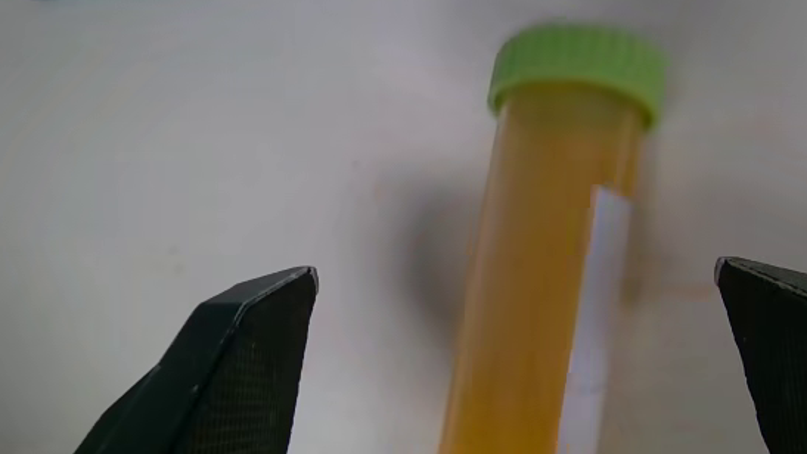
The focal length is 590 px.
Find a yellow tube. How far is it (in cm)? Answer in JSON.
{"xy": [555, 350], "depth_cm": 11.0}
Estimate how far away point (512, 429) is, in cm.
10.8
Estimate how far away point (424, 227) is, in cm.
14.5
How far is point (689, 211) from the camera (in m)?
0.129
